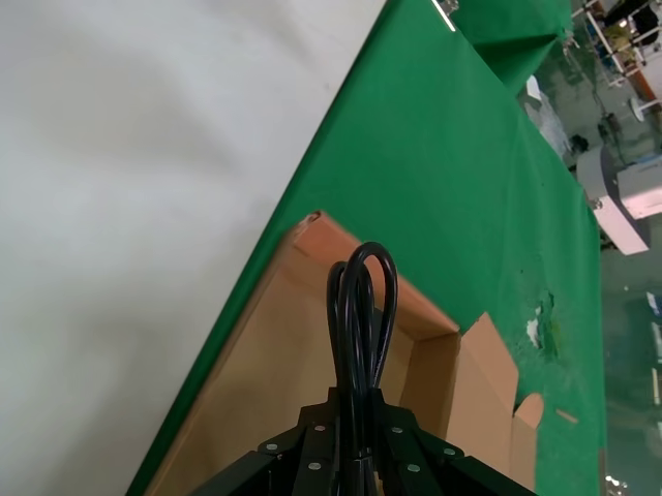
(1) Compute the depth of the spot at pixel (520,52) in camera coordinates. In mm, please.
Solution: Approximately 1180 mm
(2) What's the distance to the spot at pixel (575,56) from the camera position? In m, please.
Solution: Approximately 4.215 m
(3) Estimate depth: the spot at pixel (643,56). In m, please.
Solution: Approximately 4.384 m
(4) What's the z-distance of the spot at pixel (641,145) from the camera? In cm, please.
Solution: Approximately 463.2 cm
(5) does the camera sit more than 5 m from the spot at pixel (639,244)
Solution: No
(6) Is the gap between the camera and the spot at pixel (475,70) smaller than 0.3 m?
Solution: No
